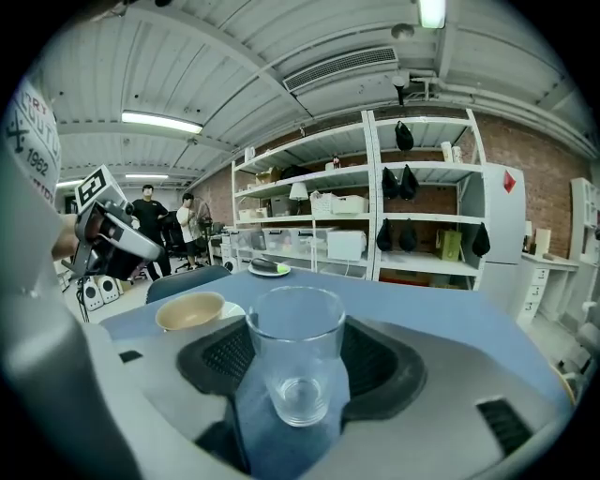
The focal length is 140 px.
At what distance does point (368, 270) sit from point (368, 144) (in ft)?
3.569

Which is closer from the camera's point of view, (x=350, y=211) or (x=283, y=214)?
(x=350, y=211)

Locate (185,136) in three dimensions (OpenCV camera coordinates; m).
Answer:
(-2.004, -1.899, 1.705)

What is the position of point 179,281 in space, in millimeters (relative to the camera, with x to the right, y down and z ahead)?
(-382, 118, 364)

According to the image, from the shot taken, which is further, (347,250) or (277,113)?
(277,113)

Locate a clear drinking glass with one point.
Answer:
(294, 347)

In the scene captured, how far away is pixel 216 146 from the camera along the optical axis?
7.677 ft

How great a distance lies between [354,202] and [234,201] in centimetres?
178.3

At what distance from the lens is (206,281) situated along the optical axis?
1.429 feet

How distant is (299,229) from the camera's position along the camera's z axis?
138.1 centimetres

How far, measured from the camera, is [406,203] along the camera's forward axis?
1394mm

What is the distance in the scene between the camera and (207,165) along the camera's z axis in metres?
3.400

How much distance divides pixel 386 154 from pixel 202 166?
4.574m

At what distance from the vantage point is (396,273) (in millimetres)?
1453

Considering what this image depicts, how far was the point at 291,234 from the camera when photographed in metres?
1.503

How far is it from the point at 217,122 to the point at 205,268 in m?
2.825

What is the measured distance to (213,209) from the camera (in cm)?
350.0

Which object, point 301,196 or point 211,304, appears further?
point 301,196
